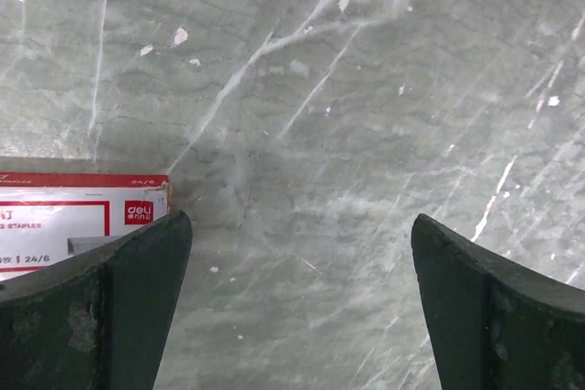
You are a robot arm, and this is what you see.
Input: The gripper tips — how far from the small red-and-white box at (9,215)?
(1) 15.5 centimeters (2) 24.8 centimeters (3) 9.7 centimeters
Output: (3)
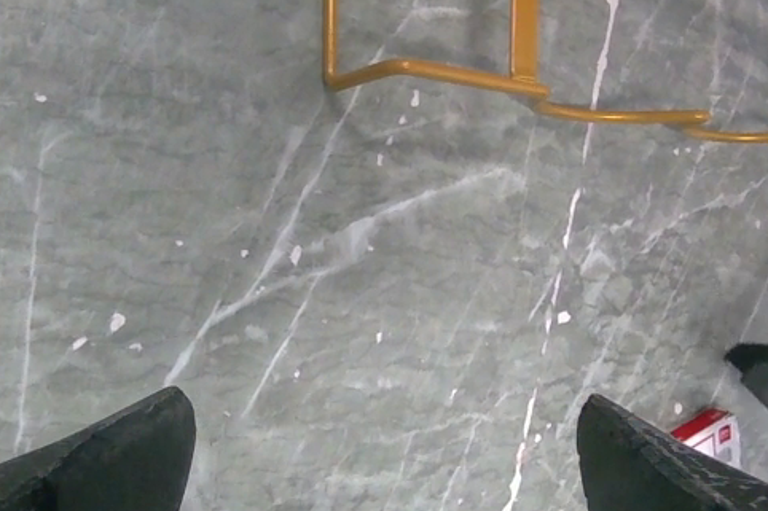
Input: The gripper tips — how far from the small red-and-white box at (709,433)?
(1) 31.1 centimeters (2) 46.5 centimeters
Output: (1)
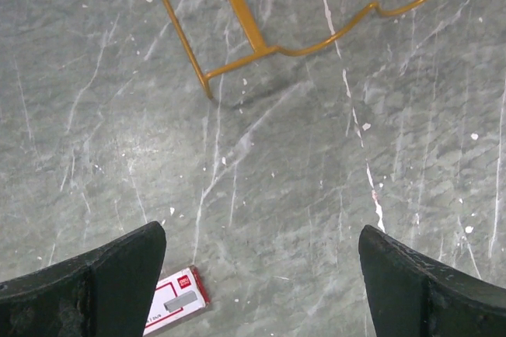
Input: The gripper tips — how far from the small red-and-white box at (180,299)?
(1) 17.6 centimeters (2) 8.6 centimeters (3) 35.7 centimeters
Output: (1)
